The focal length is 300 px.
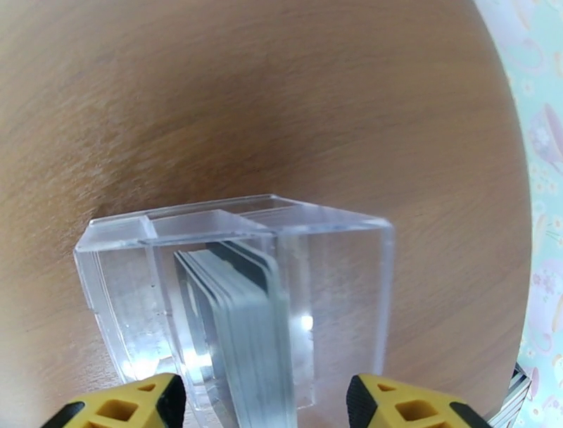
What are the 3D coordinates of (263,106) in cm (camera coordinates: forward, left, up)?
(12.7, 0.5, 5.8)

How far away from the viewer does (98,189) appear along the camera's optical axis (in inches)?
4.84

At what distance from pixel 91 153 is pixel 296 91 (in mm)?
103

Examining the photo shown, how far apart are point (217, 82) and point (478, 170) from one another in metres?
0.16

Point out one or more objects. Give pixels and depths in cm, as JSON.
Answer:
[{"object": "credit cards", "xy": [239, 317], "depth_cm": 8.2}]

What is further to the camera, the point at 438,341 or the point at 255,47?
the point at 438,341

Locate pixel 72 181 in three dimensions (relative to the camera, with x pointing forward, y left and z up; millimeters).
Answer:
(119, 101, 27)

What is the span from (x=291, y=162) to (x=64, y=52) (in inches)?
5.58

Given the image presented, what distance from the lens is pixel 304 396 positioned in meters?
0.17

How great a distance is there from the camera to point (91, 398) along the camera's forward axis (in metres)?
0.06

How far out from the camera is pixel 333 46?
0.12 meters

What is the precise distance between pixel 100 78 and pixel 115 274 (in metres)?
0.10

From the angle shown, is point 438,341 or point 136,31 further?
point 438,341

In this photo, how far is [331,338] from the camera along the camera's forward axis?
0.16 meters

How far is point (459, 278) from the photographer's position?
0.547ft

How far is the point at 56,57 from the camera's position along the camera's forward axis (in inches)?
3.96

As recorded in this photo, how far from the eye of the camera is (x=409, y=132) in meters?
0.14

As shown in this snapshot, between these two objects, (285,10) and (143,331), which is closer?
(285,10)
